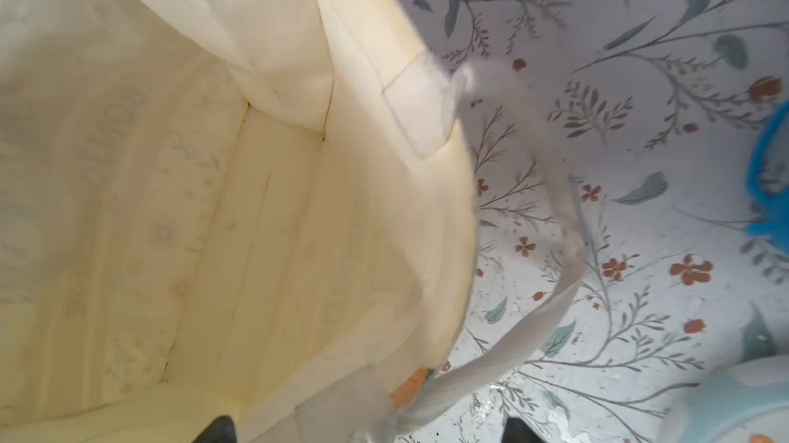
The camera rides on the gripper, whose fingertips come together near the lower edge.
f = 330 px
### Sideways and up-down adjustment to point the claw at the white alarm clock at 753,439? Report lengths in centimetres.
right: 19.4, down: 6.7

